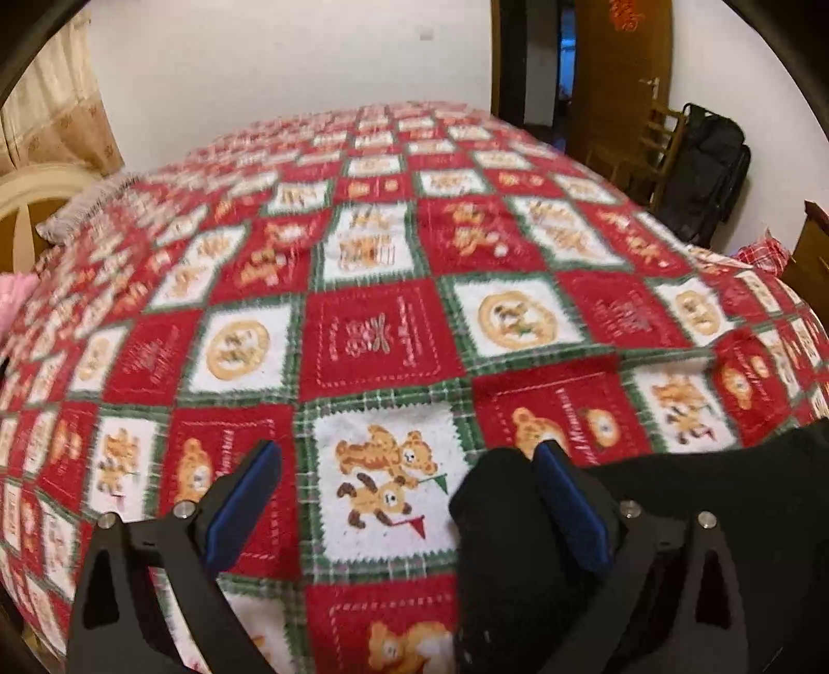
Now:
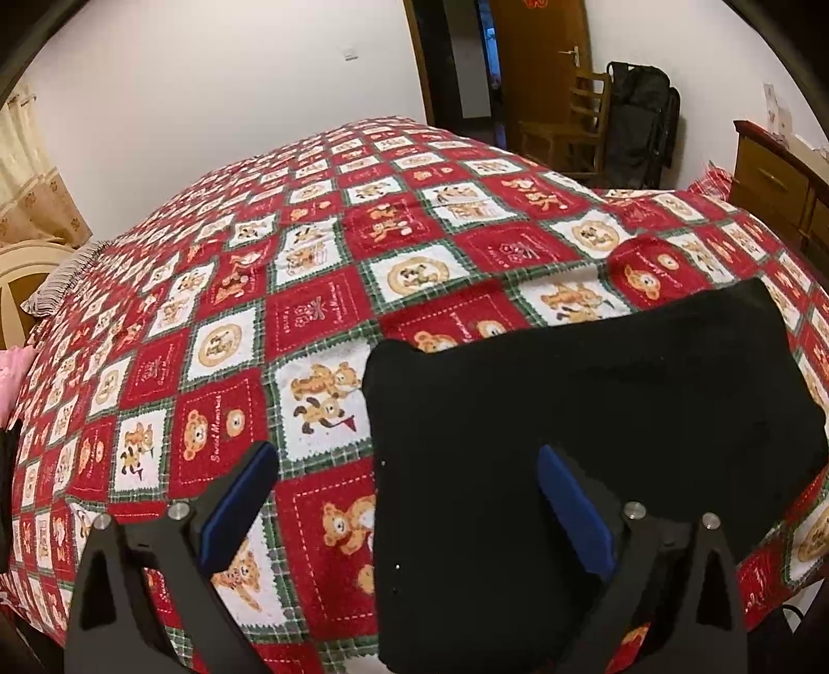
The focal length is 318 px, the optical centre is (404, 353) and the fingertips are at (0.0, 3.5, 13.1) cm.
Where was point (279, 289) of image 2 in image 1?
[326, 287]
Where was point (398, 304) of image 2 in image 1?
[500, 364]
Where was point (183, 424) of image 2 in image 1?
[178, 455]
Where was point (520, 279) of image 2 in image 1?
[639, 361]
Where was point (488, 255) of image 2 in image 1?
[598, 313]
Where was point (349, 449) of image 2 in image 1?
[414, 561]
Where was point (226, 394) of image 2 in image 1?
[239, 431]
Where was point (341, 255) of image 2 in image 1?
[414, 261]
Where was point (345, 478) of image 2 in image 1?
[404, 597]
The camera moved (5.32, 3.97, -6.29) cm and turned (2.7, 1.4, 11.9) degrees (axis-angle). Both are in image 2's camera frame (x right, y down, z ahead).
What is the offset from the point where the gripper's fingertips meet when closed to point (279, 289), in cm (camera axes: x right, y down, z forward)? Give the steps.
Match in image 1: (326, 287)
Lens distortion: too large to triangulate
Depth ≈ 30.1 cm
Right of the camera ≈ -12.8 cm
Down from the camera ≈ -6.5 cm
Offset = (right, down, depth) − fingertips = (-12.8, -6.5, 30.1) − (0.0, 3.5, 13.1) = (-12.8, -10.0, 17.0) cm
Between the fingers? no
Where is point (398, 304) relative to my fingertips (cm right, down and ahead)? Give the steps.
Match in image 1: (500, 364)
Lens distortion: small
Corrected for the turn = (500, 364) rotated by (-2.7, -1.4, -11.9) degrees = (493, 360)
Disparity in x = 493 − 398 = 95 px
Pixels from centre = 493 − 404 = 89 px
Depth = (focal length × move right − pixels from centre × move ahead) / disparity = (318 × 5.32 − 89 × (-6.29)) / 95 = (1691.76 − (-559.81)) / 95 = 2251.57 / 95 = 23.7 cm
Right of the camera = (x − centre x) × depth / focal length = (398 − 404) × 23.7 / 318 = -0.4 cm
Down from the camera = (y − centre y) × depth / focal length = (304 − 353) × 23.7 / 318 = -3.7 cm
Offset = (right, down, depth) − fingertips = (-0.4, -3.7, 23.7) − (0.0, 3.5, 13.1) = (-0.4, -7.2, 10.6) cm
Between the fingers? no
